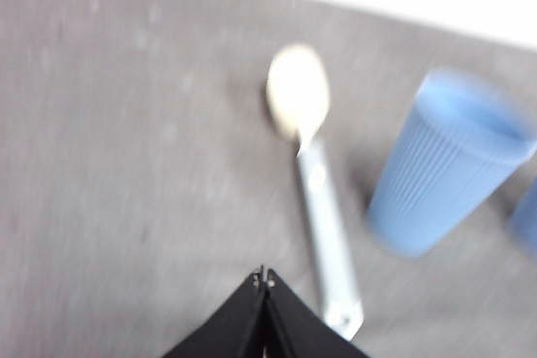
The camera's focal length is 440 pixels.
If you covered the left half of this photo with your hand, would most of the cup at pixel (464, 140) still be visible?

yes

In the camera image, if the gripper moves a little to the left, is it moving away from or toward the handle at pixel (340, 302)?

away from

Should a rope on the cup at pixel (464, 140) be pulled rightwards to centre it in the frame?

no

